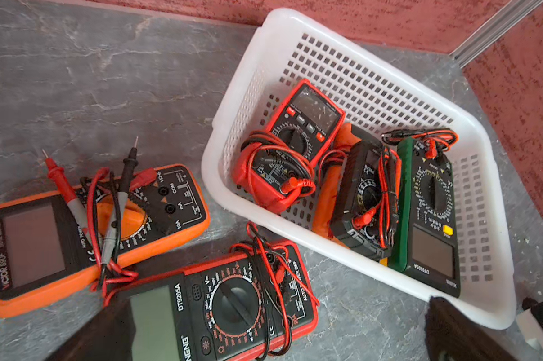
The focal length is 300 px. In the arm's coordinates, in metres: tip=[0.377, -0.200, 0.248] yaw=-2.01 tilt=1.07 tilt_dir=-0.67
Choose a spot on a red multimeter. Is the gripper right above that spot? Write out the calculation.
Red multimeter: pixel (217, 323)
Spot straight below the gripper: (184, 331)
Error right in the image ~ 0.027 m
Error up in the image ~ 0.006 m
Image right, in the arm's axes = (cos(yaw), sin(yaw)) = (cos(-2.01), sin(-2.01)) = (-0.425, -0.905)
Image up, in the arm's axes = (-sin(yaw), cos(yaw)) = (0.905, -0.425)
Move = error right * image right + error up * image up = 0.027 * (-0.425, -0.905) + 0.006 * (0.905, -0.425) = (-0.006, -0.027) m
Target = tip + move = (0.377, -0.200) + (-0.006, -0.027) = (0.371, -0.227) m
Distance to move = sqrt((-0.006)**2 + (-0.027)**2) = 0.028 m
Lined up (within 0.02 m)? 0.028 >= 0.02, so no
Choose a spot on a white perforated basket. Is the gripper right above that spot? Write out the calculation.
White perforated basket: pixel (268, 29)
Spot straight below the gripper: (184, 331)
Error right in the image ~ 0.040 m
Error up in the image ~ 0.284 m
Image right, in the arm's axes = (cos(yaw), sin(yaw)) = (cos(-2.01), sin(-2.01)) = (-0.425, -0.905)
Image up, in the arm's axes = (-sin(yaw), cos(yaw)) = (0.905, -0.425)
Move = error right * image right + error up * image up = 0.040 * (-0.425, -0.905) + 0.284 * (0.905, -0.425) = (0.240, -0.157) m
Target = tip + move = (0.377, -0.200) + (0.240, -0.157) = (0.617, -0.357) m
Distance to move = sqrt(0.240**2 + (-0.157)**2) = 0.287 m
Lined up (within 0.02 m)? 0.287 >= 0.02, so no
